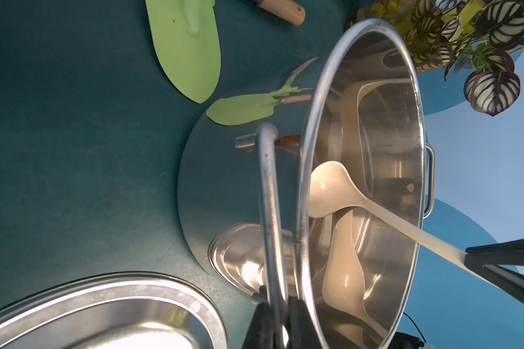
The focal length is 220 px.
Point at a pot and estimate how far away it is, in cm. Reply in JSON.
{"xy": [356, 130], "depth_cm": 28.8}
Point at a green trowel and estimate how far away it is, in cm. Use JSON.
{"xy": [180, 13], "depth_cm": 21.3}
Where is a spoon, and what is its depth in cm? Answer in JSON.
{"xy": [334, 192], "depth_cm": 30.8}
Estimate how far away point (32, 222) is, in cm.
15.5
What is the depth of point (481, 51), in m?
0.325
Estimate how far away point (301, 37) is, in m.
0.359
